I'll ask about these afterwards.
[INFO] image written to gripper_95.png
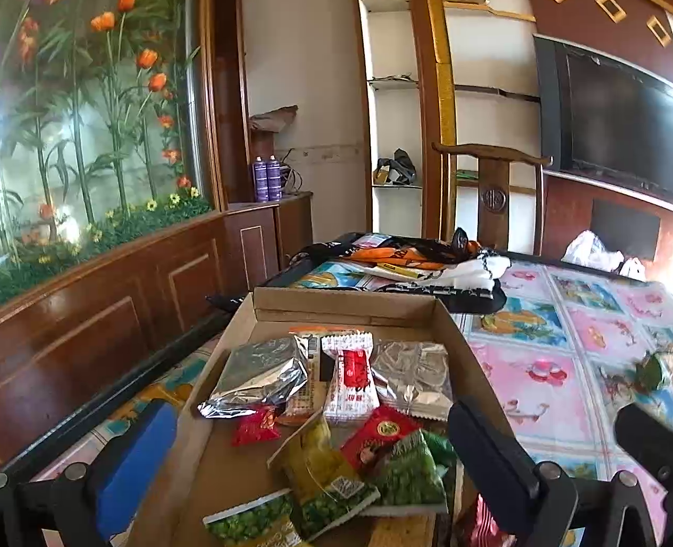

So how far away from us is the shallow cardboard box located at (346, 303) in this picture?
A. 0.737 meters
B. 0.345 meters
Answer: B
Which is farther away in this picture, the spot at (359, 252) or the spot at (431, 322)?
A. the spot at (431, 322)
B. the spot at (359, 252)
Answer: B
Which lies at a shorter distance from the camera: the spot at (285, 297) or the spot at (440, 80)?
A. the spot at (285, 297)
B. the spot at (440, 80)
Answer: A
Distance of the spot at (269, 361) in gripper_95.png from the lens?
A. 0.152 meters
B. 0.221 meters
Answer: B
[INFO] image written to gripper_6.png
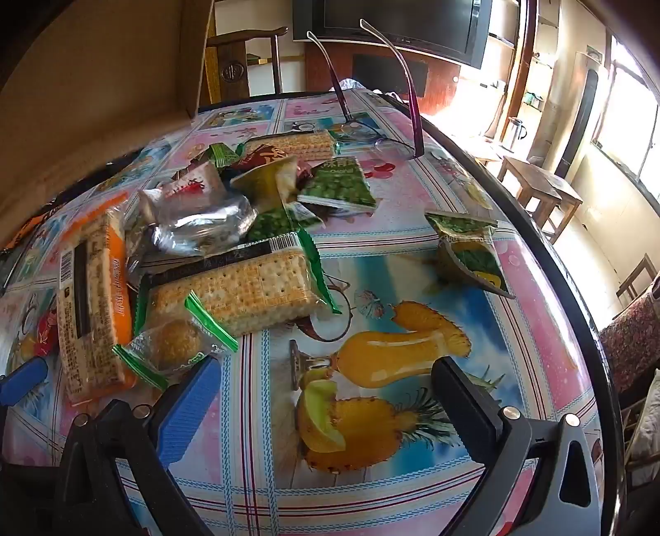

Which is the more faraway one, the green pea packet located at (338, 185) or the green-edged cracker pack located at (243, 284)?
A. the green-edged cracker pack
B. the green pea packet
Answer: B
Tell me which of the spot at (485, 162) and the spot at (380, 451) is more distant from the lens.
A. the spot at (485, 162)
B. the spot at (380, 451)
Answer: A
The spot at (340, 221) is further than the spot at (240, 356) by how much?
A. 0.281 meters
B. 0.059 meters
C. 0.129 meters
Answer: B
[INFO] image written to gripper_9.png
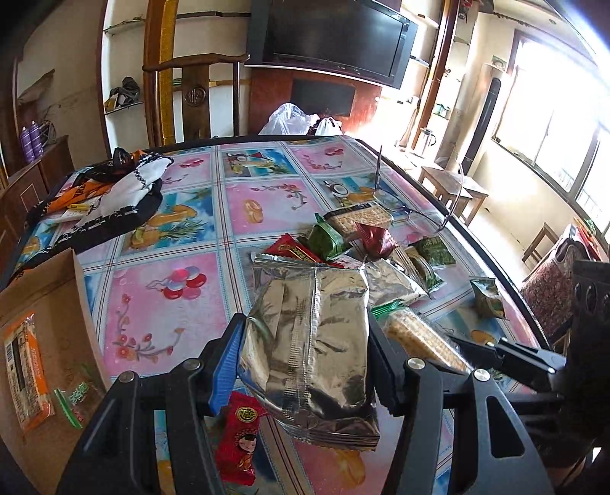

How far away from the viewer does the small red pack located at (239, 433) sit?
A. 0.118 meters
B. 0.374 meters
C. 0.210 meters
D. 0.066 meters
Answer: A
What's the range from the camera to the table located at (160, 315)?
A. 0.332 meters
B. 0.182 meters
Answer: B
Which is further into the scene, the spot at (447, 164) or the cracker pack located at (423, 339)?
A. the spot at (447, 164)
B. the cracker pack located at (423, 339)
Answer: A
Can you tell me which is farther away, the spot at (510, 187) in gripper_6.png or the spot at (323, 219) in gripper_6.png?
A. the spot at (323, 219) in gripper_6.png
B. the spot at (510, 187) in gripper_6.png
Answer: B
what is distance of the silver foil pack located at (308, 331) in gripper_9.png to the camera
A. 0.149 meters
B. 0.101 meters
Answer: B
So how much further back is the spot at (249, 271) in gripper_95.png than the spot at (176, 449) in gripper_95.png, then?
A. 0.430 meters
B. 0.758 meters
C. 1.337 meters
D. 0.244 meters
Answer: C
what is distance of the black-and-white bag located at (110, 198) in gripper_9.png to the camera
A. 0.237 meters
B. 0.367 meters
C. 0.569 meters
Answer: A
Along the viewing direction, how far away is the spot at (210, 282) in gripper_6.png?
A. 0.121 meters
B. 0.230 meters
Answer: A
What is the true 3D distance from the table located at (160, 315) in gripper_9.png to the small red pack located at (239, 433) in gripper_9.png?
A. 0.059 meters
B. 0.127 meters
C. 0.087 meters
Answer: B
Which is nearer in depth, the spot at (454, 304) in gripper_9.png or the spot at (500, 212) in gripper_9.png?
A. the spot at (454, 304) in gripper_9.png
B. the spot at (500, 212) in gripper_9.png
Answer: A
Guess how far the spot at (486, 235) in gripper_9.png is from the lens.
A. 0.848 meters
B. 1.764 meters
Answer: B
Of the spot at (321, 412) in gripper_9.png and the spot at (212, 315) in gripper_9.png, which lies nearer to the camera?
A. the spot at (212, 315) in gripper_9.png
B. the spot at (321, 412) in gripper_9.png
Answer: B
